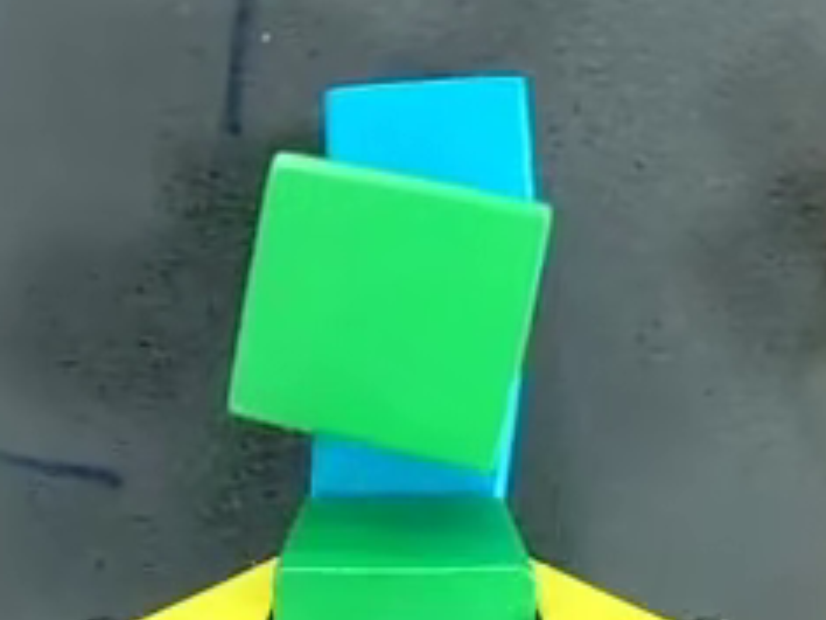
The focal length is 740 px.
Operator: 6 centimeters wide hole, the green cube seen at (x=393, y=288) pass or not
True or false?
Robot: true
